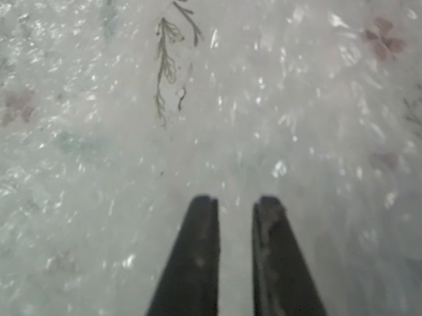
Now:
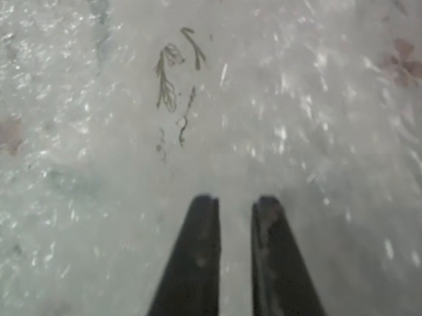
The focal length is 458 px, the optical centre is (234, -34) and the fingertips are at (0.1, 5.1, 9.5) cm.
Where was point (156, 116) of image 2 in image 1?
[156, 85]
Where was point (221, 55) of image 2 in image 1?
[217, 33]
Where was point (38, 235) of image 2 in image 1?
[48, 186]
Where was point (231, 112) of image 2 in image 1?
[225, 82]
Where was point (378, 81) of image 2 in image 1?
[359, 54]
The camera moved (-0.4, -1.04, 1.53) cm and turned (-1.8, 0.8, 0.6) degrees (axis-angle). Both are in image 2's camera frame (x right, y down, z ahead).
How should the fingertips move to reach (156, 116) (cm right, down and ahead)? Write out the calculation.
In image 1: (156, 85)
Lens distortion: small
Without the rotation = (156, 85) rotated by (1.8, -0.8, -0.6) degrees = (151, 71)
Shift in y = 71 - 116 = -45 px
Pixels from centre = 71 - (-34) = 105 px
Depth = (focal length * move down - pixels from centre * move ahead) / shift = (458 * (-1.04) - 105 * 1.53) / (-45) = (-476.32 - 160.65) / (-45) = -636.97 / (-45) = 14.2 cm
Right of the camera ≈ -2.4 cm
Down from the camera ≈ 4.3 cm
From the fingertips = (right, down, depth) - fingertips = (-2.4, 4.3, 14.2) - (0.1, 5.1, 9.5) = (-2.5, -0.8, 4.7) cm
Between the fingers? no
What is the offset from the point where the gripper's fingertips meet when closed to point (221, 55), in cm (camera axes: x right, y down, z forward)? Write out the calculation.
In image 1: (217, 33)
Lens distortion: small
Without the rotation = (217, 33) rotated by (1.8, -0.8, -0.6) degrees = (211, 19)
Shift in y = 19 - 55 = -36 px
Pixels from centre = 19 - (-34) = 53 px
Depth = (focal length * move down - pixels from centre * move ahead) / shift = (458 * (-1.04) - 53 * 1.53) / (-36) = (-476.32 - 81.09) / (-36) = -557.41 / (-36) = 15.5 cm
Right of the camera ≈ -0.4 cm
Down from the camera ≈ 2.8 cm
From the fingertips = (right, down, depth) - fingertips = (-0.4, 2.8, 15.5) - (0.1, 5.1, 9.5) = (-0.5, -2.3, 6.0) cm
Between the fingers? no
